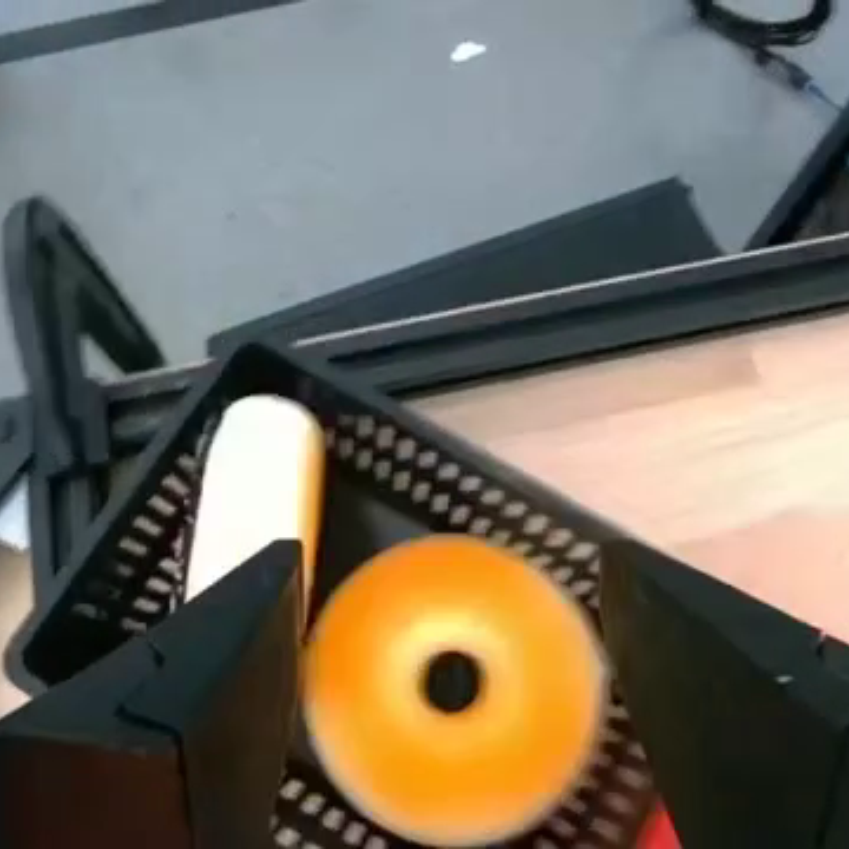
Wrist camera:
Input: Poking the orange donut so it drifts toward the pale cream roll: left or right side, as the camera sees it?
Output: Right.
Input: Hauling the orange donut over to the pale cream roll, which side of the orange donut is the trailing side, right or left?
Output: Right.
